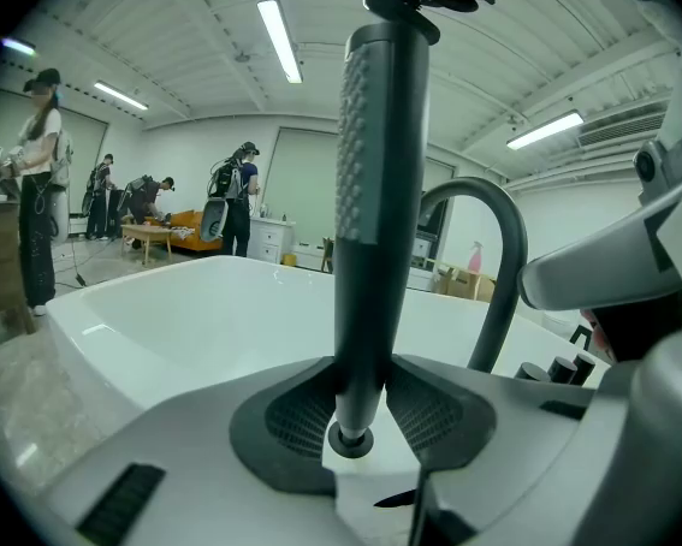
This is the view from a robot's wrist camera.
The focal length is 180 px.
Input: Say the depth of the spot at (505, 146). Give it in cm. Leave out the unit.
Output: 182
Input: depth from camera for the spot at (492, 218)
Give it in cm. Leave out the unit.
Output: 279
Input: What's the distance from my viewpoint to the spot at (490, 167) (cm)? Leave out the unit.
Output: 244
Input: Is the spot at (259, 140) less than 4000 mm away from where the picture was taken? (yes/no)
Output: yes
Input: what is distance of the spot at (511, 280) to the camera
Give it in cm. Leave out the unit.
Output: 11
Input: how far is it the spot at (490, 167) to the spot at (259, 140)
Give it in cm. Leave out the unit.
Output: 424
